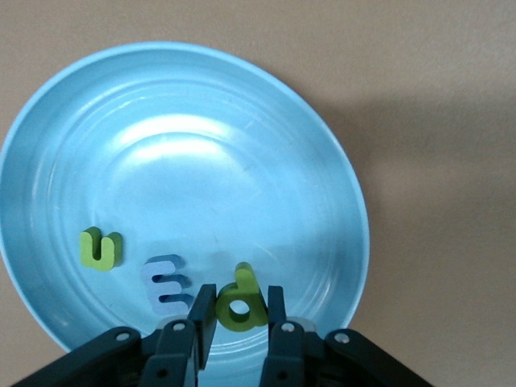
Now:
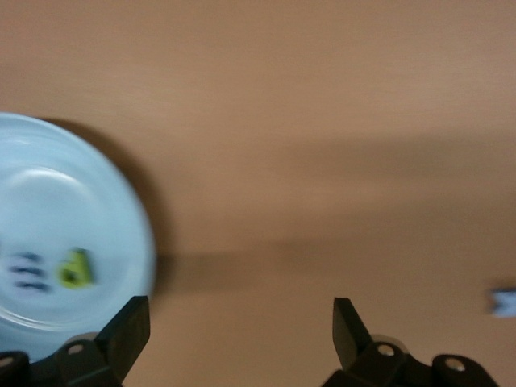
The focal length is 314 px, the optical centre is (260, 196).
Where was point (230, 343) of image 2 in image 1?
[452, 373]
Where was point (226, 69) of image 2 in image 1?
out of view
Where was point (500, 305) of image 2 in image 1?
out of view
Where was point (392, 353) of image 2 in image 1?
on the gripper
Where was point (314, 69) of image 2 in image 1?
out of view
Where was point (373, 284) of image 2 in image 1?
out of view
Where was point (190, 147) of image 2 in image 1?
[421, 84]
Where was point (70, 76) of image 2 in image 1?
out of view
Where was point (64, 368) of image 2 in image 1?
on the gripper
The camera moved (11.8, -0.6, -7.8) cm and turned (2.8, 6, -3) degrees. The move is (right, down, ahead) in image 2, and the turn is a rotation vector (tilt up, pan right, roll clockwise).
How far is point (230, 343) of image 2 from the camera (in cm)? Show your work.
In image 1: (452, 373)
Lens distortion: small
With the camera's turn undone = (452, 373) rotated by (-2.8, -6, 3) degrees = (405, 392)
Disparity in x = 405 - 230 = 175 px
Pixels from centre = 405 - 260 = 145 px
Depth = (focal length × move right - pixels from centre × move ahead) / disparity = (314 × 11.8 - 145 × (-7.8)) / 175 = (3705.2 - (-1131)) / 175 = 4836.2 / 175 = 27.6 cm
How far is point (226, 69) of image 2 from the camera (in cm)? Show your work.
In image 1: out of view, so can't triangulate
Estimated depth ≈ 22.7 cm
